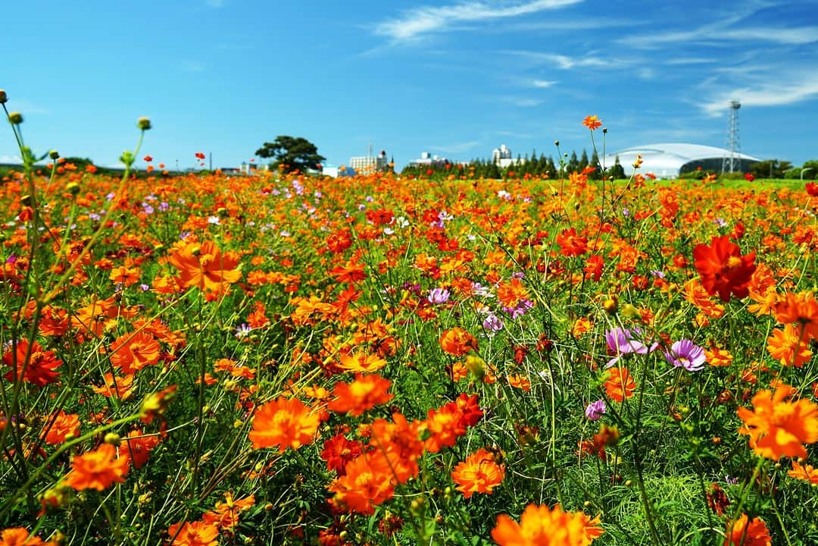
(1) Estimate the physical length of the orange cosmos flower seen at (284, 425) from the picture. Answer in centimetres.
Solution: 6.3cm
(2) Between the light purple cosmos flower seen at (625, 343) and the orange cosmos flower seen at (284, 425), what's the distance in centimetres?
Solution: 46.6cm
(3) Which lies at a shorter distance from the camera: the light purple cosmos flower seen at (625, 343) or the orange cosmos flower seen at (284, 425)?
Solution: The orange cosmos flower
